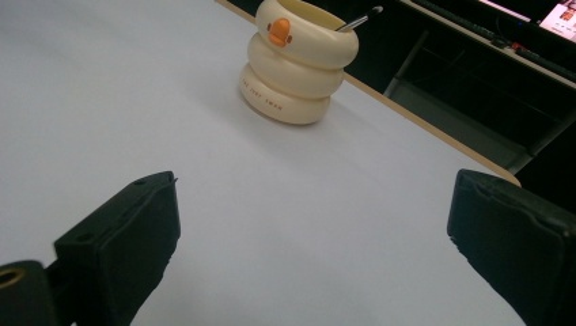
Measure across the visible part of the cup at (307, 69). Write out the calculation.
Physical size ≈ 9.3 cm
Endpoints: (251, 41), (338, 85)
Apparent size = sqrt((338 - 251)^2 + (85 - 41)^2) = 97 px
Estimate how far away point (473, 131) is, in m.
1.610
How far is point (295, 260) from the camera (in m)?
0.187
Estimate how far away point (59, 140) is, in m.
0.191
